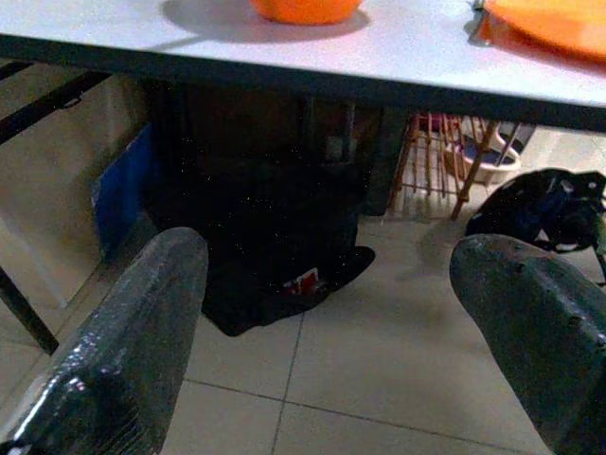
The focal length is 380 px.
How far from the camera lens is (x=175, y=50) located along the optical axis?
289mm

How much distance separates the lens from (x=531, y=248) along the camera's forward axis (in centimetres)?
8.2

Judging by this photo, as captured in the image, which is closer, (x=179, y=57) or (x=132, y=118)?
(x=179, y=57)

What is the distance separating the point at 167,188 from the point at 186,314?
2.910 feet

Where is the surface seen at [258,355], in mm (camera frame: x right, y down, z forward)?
(-99, 294, 854)

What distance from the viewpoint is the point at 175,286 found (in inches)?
2.97

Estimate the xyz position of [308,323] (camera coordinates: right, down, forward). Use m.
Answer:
(0.011, 0.237, 0.913)

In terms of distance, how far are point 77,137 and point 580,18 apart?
2.960 ft

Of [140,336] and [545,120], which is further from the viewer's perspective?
[545,120]

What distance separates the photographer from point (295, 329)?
35.48 inches

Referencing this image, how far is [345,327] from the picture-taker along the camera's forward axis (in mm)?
908

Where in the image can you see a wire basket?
[435, 153]

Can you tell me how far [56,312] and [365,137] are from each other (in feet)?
3.016

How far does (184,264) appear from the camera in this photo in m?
0.081

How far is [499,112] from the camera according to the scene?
10.47 inches

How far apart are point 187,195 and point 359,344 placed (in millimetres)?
529

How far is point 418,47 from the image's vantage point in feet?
1.035

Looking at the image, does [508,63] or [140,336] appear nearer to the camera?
[140,336]
